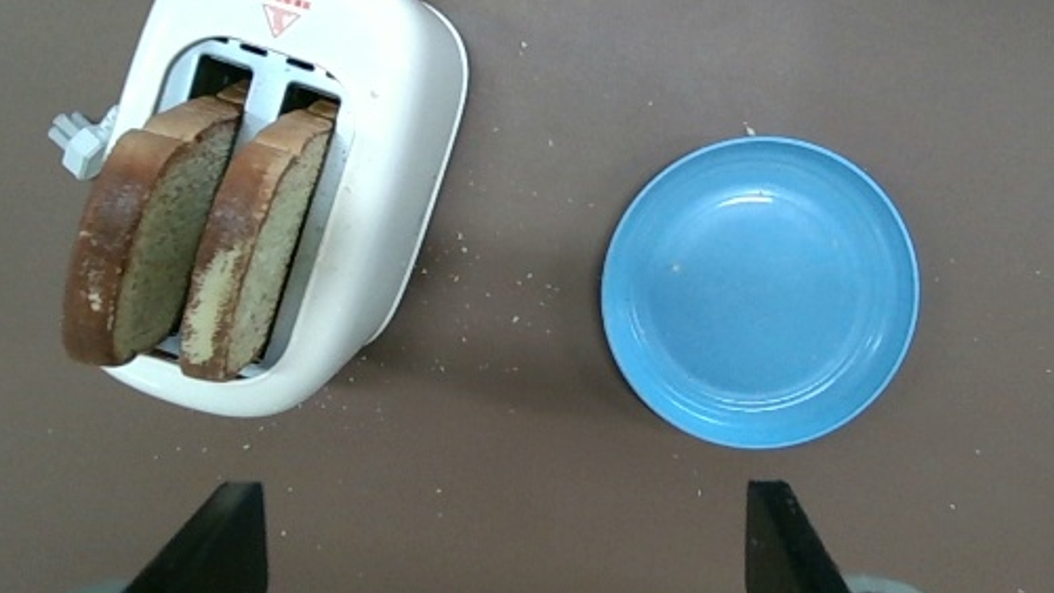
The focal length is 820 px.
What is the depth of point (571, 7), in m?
0.517
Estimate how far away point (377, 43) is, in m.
0.361
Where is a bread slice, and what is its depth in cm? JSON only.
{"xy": [255, 221], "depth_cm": 29.2}
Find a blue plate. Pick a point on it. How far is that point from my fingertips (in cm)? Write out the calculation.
Where the fingertips would meet: pixel (509, 498), depth ≈ 16.4 cm
Blue plate: pixel (760, 266), depth ≈ 52.3 cm
Forward = object depth - fingertip depth = 52.3 - 16.4 = 35.9 cm
Right of the fingertips ≈ 13.9 cm
Down from the fingertips ≈ -1.3 cm
Straight-line distance = √(forward² + right² + down²) = √(35.9² + 13.9² + (-1.3)²) = 38.5 cm
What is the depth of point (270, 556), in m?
0.545
